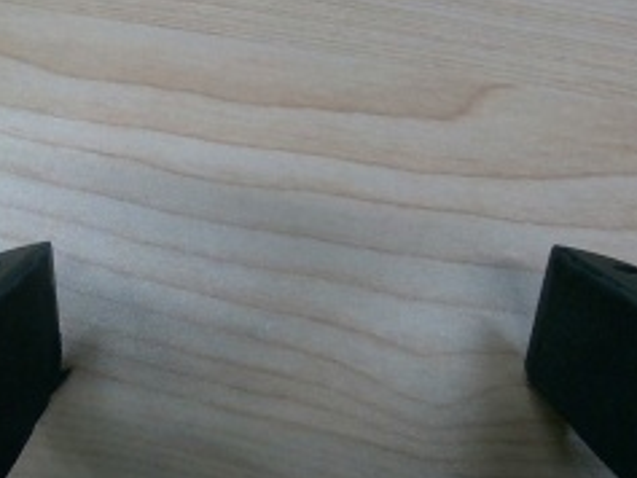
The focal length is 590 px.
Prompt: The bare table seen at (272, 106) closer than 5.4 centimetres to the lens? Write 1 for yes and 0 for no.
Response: 0

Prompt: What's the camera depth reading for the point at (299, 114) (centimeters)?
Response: 12.7

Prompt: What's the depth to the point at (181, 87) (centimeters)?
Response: 12.7

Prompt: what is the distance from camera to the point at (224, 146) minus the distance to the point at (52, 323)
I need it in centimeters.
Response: 3.9

